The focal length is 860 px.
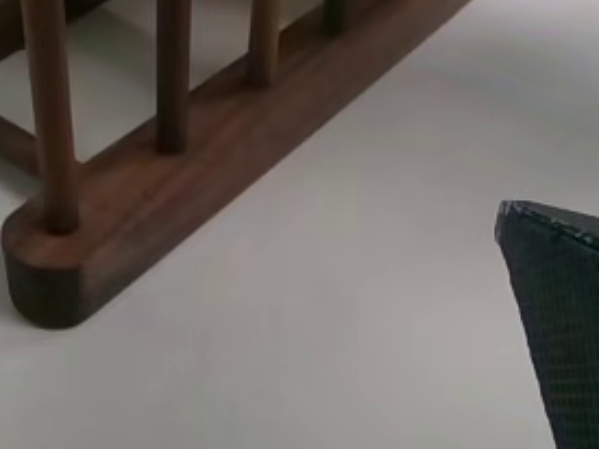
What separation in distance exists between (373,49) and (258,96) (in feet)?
0.18

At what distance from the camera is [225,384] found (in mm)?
183

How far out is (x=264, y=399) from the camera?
181 mm

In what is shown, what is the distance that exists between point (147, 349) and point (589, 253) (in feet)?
0.38

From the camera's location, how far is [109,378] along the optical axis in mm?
180

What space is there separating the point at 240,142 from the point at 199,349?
0.05 meters

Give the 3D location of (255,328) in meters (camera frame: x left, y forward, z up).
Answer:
(0.010, 0.196, -0.023)

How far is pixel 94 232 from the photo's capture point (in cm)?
18.2

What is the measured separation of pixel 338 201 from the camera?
23.2 centimetres

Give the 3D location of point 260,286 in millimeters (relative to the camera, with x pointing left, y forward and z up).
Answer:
(10, 206, -14)

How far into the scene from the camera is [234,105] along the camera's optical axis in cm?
21.8

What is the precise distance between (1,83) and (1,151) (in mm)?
44

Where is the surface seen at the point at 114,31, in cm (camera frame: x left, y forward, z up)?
(6.0, 27.2, 6.3)

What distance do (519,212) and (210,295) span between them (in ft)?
0.35

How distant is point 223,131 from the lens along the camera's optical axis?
0.21m

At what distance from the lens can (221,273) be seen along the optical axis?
0.677 ft

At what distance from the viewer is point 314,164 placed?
242mm
